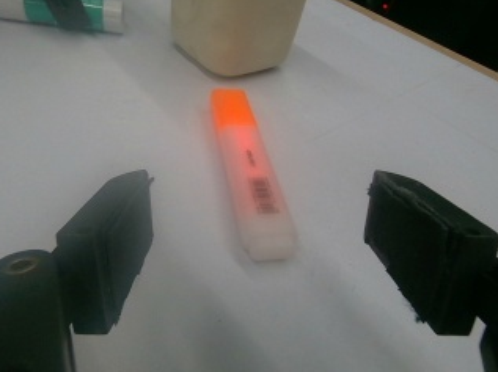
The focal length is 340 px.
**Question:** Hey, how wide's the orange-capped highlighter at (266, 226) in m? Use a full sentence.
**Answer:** The orange-capped highlighter at (266, 226) is approximately 0.023 meters in width.

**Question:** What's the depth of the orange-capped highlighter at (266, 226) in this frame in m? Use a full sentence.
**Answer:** The z-distance from the camera to the orange-capped highlighter at (266, 226) is 0.150 meters.

